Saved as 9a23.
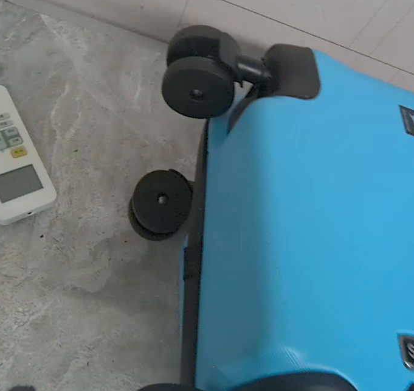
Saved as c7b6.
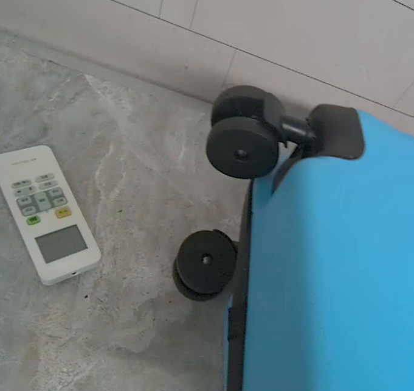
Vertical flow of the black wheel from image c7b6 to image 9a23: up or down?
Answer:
Up
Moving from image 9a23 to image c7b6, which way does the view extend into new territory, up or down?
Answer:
Up
